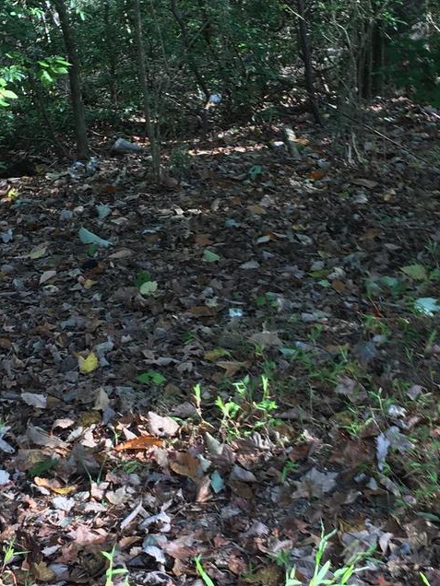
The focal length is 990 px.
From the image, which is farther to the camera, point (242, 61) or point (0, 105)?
point (242, 61)

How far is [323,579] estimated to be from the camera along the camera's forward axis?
129 inches

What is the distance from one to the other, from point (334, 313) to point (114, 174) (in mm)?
2832

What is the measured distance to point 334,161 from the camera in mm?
7035

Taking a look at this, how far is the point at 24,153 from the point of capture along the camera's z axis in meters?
8.05

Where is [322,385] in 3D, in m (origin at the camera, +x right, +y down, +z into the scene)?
(0.45, 0.40, 4.41)

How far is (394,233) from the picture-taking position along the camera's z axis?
5.87 m

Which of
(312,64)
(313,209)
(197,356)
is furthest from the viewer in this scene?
(312,64)

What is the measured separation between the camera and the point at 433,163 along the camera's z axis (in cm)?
692

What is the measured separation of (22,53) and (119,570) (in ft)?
15.1

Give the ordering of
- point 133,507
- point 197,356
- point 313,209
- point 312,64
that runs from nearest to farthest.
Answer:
point 133,507
point 197,356
point 313,209
point 312,64

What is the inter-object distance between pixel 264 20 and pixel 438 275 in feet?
11.9

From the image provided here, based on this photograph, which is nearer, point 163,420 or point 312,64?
point 163,420

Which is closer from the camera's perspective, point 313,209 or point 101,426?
point 101,426

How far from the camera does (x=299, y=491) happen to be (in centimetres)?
379

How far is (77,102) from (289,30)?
1900mm

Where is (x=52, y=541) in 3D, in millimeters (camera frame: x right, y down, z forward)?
(-596, 877, 3589)

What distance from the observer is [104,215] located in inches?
254

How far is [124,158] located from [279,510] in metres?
4.58

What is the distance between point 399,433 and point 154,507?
3.43ft

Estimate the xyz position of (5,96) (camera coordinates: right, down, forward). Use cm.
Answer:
(-146, -134, 669)

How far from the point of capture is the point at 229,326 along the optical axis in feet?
16.3

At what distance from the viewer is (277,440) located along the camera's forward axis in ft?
13.4
